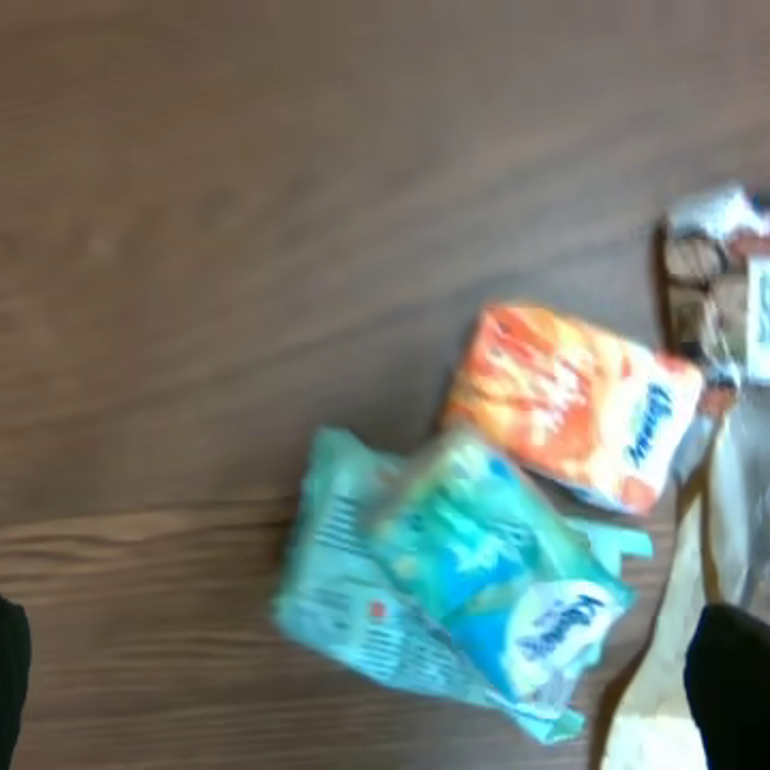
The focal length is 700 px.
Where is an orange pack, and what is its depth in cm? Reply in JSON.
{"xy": [574, 407], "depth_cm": 23.4}
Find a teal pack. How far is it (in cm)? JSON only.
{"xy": [456, 567], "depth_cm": 21.0}
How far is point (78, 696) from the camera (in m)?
0.276
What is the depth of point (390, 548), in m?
0.212
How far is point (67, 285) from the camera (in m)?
0.287
